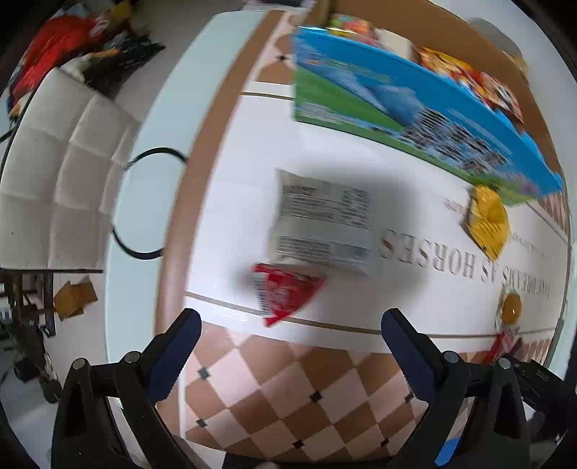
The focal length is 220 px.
[request] If the red triangular sachet at (285, 292) marks the destination, how far should the white printed pouch at (323, 224) travel left/right, up/down and forward/back as the camera sees it? Measure in centimetres.
[reply] 3.5 centimetres to the left / 6.0 centimetres down / 1.4 centimetres back
[request] Is the white printed pouch narrower than 20 centimetres or not? (yes/no)
[reply] yes
